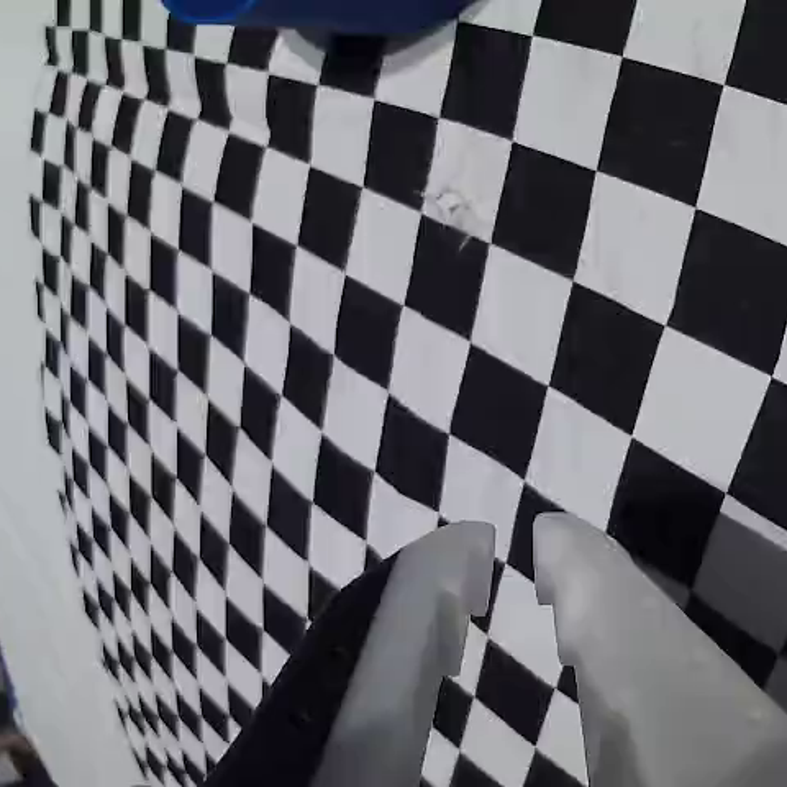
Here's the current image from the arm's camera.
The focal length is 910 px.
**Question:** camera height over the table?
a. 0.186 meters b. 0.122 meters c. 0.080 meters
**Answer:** b.

